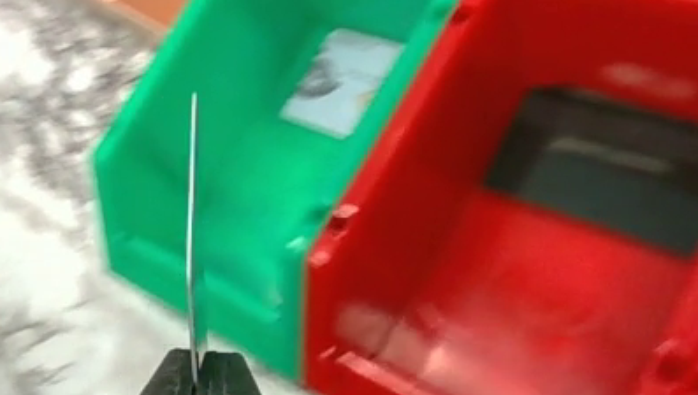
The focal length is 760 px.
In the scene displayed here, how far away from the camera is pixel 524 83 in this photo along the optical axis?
34.3cm

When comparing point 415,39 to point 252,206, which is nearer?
point 415,39

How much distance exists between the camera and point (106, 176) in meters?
0.326

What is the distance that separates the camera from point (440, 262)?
33.1 centimetres

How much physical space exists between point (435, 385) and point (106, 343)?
0.172 metres

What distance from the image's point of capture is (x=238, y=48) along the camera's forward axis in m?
0.364

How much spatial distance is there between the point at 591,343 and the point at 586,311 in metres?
0.013

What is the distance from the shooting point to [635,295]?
30.3 centimetres

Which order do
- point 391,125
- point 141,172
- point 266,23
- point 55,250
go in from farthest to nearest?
1. point 55,250
2. point 266,23
3. point 141,172
4. point 391,125

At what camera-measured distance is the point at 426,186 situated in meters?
0.300

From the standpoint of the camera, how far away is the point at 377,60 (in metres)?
0.387

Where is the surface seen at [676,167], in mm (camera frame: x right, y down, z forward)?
(124, -11, 315)

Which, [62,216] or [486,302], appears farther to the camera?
[62,216]

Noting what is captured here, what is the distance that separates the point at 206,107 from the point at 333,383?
149 mm

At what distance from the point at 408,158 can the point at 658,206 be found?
4.06 inches

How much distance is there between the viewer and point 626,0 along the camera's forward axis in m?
0.279

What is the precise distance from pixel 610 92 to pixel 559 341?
102 millimetres

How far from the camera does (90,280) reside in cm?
39.8

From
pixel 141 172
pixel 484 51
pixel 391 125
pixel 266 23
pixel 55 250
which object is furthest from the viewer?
pixel 55 250

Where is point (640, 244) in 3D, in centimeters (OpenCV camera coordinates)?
(11.1, 1.9, 31.0)

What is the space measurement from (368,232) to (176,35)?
5.23 inches

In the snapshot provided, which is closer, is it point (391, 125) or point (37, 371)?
point (391, 125)

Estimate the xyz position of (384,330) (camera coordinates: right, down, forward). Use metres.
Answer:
(0.014, 0.055, 0.315)
